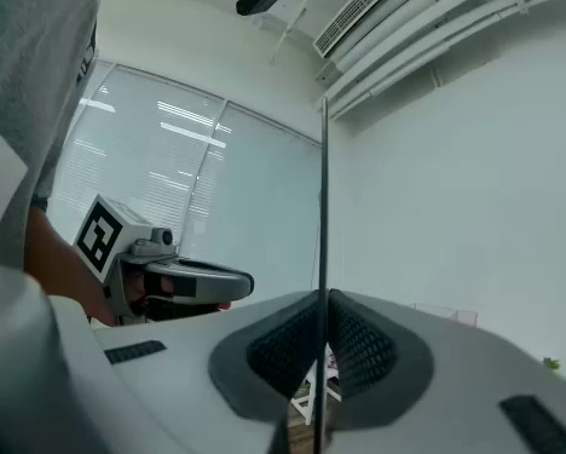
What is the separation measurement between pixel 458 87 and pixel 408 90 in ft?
1.590

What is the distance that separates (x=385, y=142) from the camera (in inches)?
49.83

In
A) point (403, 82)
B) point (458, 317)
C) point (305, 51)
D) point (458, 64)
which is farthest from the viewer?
point (305, 51)

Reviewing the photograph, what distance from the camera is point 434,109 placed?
837 millimetres

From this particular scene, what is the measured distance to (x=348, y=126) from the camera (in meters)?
1.699

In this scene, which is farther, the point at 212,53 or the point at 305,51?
the point at 305,51

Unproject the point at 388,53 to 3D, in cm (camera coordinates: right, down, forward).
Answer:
(71.4, -127.3, 83.8)

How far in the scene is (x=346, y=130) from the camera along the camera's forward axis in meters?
1.685

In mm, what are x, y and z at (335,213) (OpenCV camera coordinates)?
(468, -116, 1589)

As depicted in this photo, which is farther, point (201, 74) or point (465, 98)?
point (201, 74)

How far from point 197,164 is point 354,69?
1369 mm

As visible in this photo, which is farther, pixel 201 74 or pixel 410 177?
pixel 201 74

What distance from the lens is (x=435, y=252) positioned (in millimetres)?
812

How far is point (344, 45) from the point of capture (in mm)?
939

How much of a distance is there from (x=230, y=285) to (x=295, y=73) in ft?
6.775

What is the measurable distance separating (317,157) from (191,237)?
1.183 meters

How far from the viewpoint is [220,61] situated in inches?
48.07

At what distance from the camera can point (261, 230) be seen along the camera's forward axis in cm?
135.0

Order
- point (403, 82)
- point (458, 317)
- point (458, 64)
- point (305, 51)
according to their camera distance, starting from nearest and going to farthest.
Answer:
point (458, 317) → point (458, 64) → point (403, 82) → point (305, 51)

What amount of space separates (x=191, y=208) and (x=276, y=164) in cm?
69.5

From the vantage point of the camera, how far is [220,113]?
4.056 ft

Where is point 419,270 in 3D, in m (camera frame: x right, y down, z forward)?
(0.791, 0.286, 0.895)

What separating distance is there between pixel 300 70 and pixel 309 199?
138.0cm
